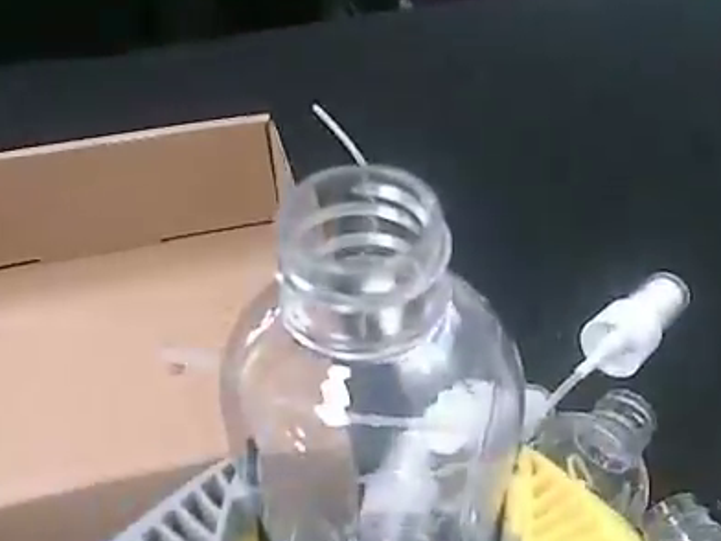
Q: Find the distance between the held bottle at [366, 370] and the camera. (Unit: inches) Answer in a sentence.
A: The held bottle at [366, 370] is at a depth of 4.0in.
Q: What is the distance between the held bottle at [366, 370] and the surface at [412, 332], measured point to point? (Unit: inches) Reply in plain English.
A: Straight-line distance, the held bottle at [366, 370] to the surface at [412, 332]: 0.3in.
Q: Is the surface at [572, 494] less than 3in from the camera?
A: No.
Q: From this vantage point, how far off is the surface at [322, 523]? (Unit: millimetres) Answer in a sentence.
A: From the lens, the surface at [322, 523] is about 112mm away.
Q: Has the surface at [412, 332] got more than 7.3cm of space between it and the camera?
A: Yes.
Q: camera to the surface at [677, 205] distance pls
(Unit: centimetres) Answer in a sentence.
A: From the lens, the surface at [677, 205] is about 41.3cm away.
